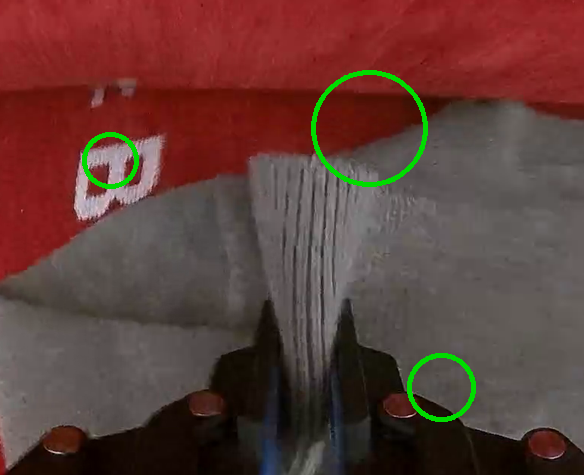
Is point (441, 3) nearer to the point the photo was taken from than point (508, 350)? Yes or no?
yes
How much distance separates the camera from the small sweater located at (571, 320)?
14.5 cm
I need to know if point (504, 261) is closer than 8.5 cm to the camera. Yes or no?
no
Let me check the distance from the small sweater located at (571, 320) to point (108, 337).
15.8 cm
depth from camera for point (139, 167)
16.8 cm
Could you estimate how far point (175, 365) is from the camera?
13.8 cm
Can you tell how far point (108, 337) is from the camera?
13.8 cm
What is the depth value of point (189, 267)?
14.9 cm
